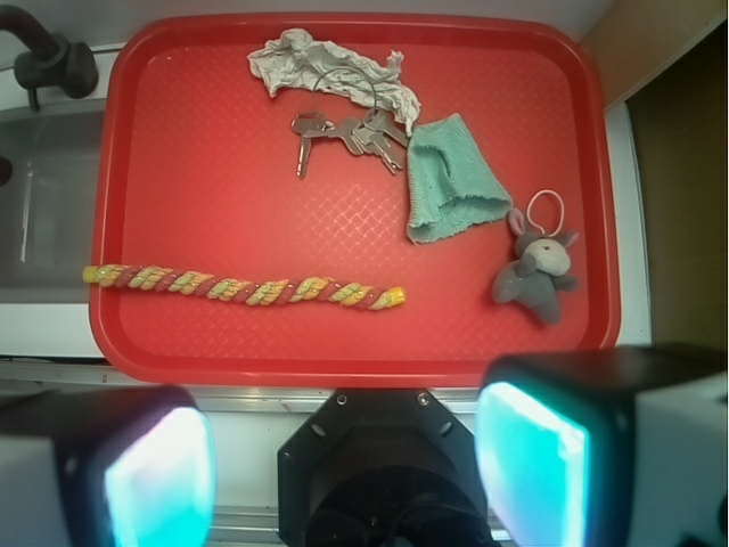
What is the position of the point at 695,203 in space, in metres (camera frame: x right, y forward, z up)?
(0.257, 0.252, 0.056)

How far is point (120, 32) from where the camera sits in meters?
0.297

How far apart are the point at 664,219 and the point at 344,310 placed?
10.44 inches

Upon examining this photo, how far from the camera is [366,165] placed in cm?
29.4

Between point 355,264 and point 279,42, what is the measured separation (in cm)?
18.7

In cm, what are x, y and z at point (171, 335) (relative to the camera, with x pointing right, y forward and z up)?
(-13.3, 28.3, -4.3)

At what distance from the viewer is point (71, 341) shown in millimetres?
284

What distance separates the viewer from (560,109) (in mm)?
302

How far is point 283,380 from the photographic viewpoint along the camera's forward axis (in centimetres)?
27.2

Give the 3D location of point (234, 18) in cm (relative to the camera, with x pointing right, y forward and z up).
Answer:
(-9.1, 29.2, 21.1)

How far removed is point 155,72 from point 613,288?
1.339 feet

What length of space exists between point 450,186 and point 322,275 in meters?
0.116

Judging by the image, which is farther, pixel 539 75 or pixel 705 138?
pixel 539 75

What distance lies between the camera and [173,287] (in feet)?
0.898

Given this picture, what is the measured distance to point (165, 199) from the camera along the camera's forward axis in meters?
0.291

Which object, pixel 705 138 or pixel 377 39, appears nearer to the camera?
pixel 705 138

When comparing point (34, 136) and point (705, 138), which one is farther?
point (34, 136)

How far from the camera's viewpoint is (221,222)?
290 mm

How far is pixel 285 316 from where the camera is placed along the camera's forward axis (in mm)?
285

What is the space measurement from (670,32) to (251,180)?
313 millimetres

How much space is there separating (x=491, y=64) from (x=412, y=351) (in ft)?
0.808
